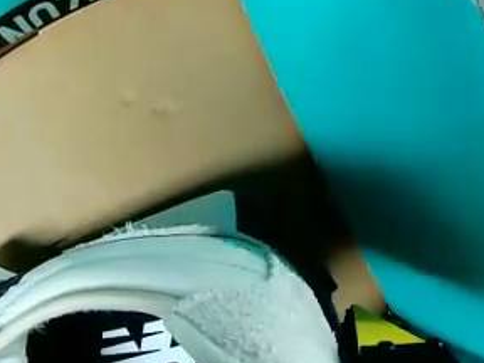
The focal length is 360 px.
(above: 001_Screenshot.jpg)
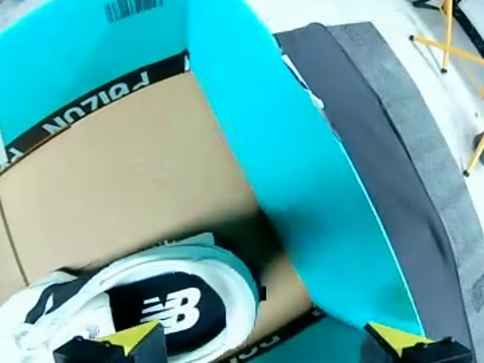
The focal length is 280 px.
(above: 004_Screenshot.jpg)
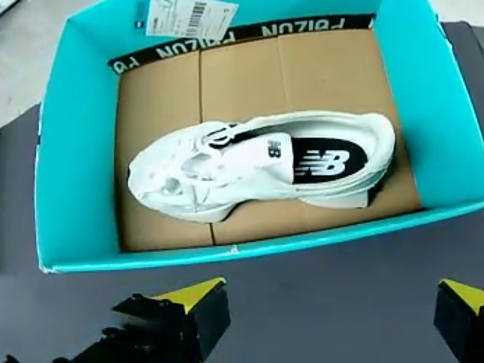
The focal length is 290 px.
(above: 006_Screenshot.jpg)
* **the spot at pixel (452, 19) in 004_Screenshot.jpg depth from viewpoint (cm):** 166
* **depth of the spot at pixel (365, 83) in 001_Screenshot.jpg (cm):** 12
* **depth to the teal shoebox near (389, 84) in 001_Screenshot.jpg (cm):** 11
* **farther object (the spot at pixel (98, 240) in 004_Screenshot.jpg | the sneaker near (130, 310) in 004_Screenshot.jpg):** spot at pixel (98, 240) in 004_Screenshot.jpg
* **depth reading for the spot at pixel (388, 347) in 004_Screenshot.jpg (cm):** 7
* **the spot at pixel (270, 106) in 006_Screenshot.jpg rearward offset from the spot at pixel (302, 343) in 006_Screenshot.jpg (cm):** 5
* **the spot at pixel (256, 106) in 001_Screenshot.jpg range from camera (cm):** 21
